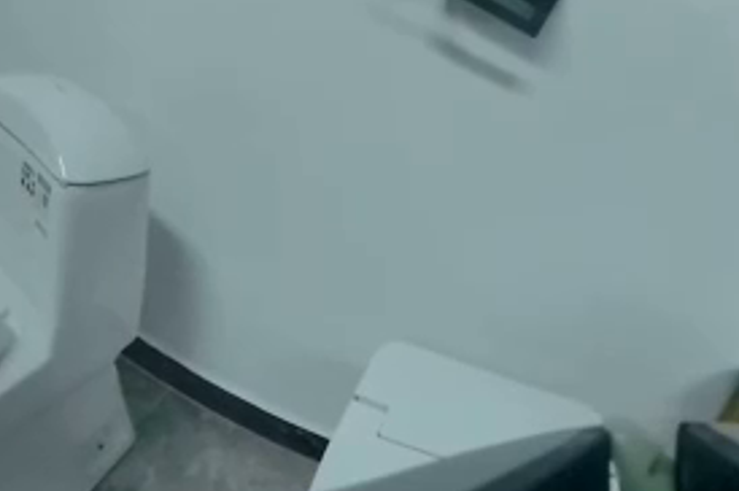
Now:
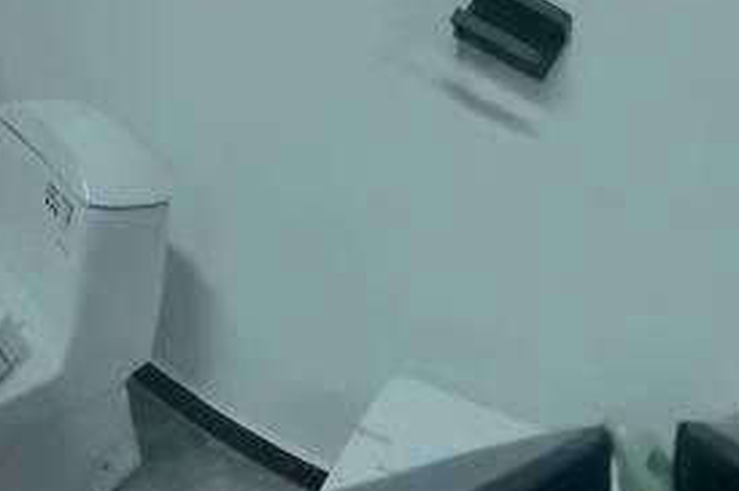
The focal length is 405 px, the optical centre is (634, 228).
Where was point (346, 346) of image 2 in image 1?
[336, 311]
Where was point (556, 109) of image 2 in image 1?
[550, 66]
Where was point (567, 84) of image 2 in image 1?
[561, 40]
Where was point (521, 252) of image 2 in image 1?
[513, 213]
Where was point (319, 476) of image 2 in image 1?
[317, 443]
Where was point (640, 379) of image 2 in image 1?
[630, 339]
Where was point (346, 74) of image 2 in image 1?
[328, 30]
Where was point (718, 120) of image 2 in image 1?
[715, 82]
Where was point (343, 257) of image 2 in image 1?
[330, 221]
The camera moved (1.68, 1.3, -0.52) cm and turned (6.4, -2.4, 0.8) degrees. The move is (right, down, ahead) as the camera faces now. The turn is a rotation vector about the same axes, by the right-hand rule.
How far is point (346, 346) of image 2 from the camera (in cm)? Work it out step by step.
Same point in image 1: (336, 311)
Lens distortion: too large to triangulate
Depth by eye ≈ 67.7 cm
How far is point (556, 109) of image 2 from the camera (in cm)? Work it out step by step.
Same point in image 1: (550, 66)
Lens distortion: too large to triangulate
Depth by eye ≈ 65.9 cm
